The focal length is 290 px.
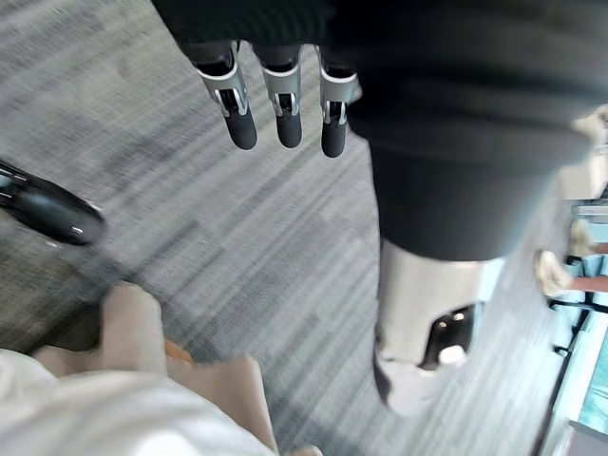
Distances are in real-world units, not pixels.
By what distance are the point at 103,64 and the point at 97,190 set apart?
0.229 m

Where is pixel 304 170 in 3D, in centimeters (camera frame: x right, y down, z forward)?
(-1.9, -16.8, 72.6)

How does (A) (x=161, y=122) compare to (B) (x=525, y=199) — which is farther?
(A) (x=161, y=122)

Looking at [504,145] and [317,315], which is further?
[317,315]

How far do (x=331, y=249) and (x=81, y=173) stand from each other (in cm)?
53.6

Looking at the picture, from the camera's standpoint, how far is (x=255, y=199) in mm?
655

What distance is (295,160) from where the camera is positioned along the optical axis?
714 millimetres

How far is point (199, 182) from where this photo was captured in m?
0.589

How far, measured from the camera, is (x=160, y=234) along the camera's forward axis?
547 mm

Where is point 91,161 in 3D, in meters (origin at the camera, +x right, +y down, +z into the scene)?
(-0.384, -0.132, 0.500)

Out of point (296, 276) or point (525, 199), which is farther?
point (296, 276)

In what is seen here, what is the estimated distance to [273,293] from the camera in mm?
669

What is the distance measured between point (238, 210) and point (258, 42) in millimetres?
583

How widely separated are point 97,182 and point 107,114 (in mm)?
125

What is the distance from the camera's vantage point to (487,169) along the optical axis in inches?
2.03

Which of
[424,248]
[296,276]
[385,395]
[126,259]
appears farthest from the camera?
[296,276]

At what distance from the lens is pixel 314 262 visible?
2.398 ft

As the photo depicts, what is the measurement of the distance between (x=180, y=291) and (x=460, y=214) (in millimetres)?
591

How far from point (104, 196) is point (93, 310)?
0.197 m

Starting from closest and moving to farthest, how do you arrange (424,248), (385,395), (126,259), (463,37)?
(463,37) → (424,248) → (385,395) → (126,259)

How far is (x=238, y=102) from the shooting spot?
139mm

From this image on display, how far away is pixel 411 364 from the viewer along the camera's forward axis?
0.253ft

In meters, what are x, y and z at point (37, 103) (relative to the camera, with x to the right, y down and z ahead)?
(-0.454, -0.221, 0.470)
